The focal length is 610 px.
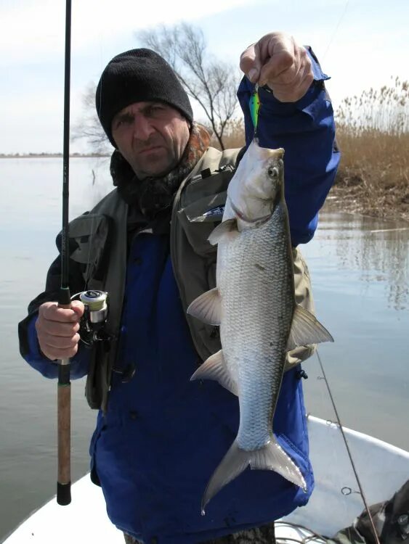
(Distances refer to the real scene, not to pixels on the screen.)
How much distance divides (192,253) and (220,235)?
30cm

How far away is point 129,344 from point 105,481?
512 millimetres

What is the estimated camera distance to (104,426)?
2230mm

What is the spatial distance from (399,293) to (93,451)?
6.28 m

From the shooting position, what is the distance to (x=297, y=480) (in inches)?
72.0

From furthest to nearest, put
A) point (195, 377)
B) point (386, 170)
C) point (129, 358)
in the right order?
point (386, 170) → point (129, 358) → point (195, 377)

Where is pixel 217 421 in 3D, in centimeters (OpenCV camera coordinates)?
(4, 50, 203)

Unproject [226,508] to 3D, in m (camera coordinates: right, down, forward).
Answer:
(0.07, 0.77, 1.97)

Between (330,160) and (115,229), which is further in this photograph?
(115,229)

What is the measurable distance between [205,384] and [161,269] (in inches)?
17.0

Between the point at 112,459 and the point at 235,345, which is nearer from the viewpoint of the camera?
the point at 235,345

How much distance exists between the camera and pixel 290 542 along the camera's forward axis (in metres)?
3.46

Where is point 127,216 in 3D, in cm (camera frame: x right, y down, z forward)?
(-29, -21, 231)

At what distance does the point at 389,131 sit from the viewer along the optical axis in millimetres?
16344

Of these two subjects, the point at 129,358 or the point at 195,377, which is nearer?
the point at 195,377

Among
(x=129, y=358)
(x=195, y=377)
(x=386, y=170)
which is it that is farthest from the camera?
(x=386, y=170)

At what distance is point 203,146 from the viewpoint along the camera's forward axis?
2389 millimetres

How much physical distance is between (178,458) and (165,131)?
119cm

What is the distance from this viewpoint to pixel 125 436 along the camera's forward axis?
2.13m

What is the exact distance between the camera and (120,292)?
7.14 ft

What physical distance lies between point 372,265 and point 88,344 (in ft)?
25.8

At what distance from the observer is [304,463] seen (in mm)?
2047

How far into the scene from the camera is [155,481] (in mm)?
2062
